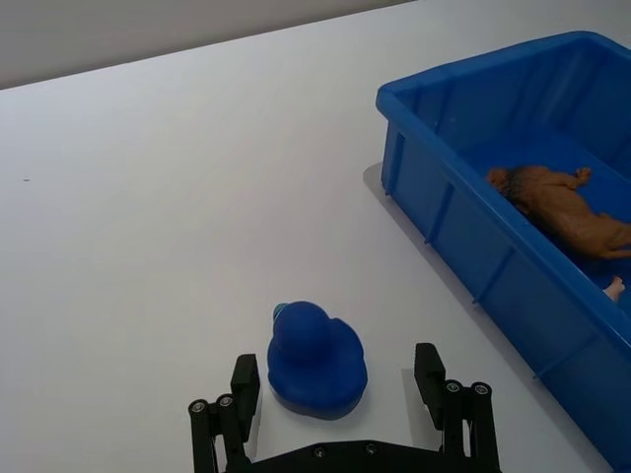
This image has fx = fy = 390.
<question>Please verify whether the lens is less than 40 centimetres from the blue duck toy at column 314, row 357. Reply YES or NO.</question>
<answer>YES.</answer>
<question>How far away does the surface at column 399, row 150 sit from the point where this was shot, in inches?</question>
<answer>9.1</answer>
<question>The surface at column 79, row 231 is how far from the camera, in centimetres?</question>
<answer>24.5</answer>
